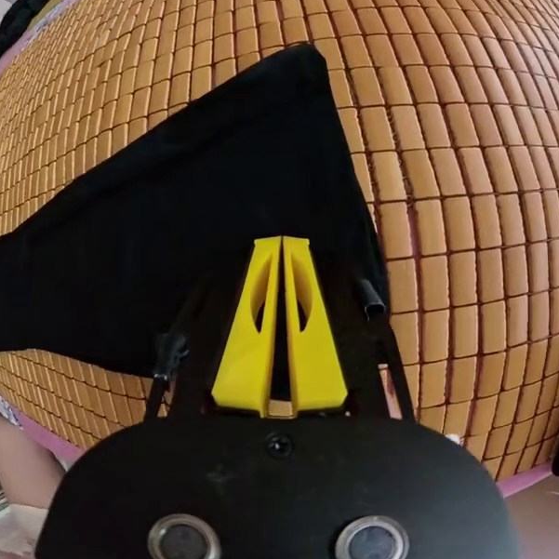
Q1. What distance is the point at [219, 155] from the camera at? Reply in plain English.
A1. Close to 183 mm.

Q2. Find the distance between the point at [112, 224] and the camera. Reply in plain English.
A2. 209 mm or so.

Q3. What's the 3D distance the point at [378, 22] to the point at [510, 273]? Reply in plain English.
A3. It's about 232 mm.

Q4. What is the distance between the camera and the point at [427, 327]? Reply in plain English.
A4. Around 160 mm.

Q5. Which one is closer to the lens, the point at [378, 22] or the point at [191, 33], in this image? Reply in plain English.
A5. the point at [378, 22]

